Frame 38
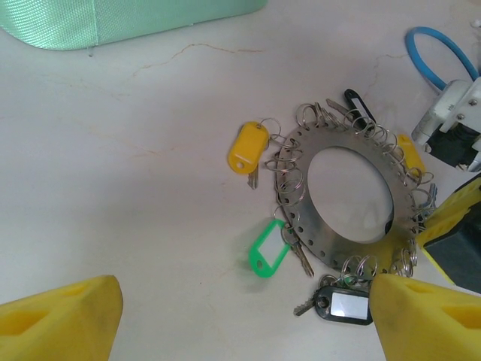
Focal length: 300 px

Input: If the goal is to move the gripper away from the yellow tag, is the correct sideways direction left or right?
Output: left
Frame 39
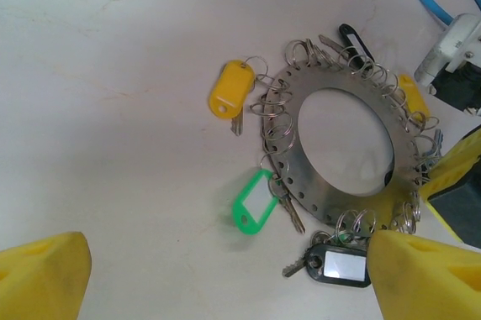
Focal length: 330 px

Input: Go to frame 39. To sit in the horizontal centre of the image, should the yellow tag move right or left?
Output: left
